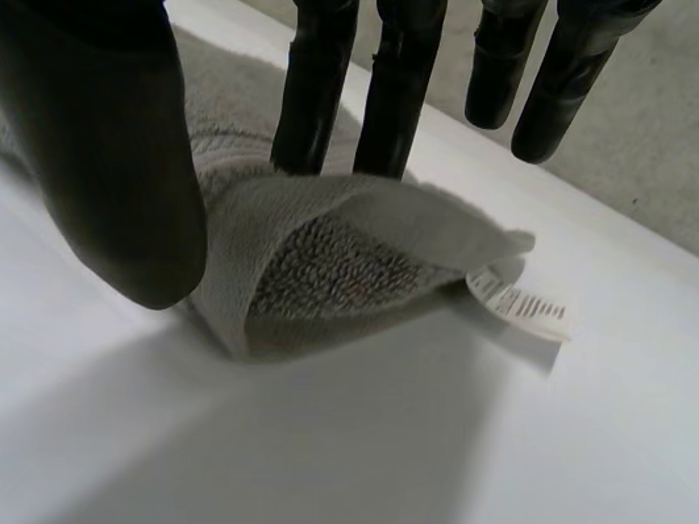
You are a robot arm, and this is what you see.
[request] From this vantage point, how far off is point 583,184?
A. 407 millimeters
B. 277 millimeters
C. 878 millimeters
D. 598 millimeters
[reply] D
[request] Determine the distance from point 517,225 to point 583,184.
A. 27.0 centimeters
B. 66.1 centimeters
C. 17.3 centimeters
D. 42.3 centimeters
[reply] C
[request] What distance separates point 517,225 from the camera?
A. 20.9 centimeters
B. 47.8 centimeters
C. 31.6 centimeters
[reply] B
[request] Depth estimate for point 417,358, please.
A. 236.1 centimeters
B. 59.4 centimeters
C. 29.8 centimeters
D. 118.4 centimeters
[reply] C
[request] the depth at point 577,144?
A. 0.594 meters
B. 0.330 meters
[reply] A
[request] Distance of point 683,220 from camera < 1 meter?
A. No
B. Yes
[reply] B
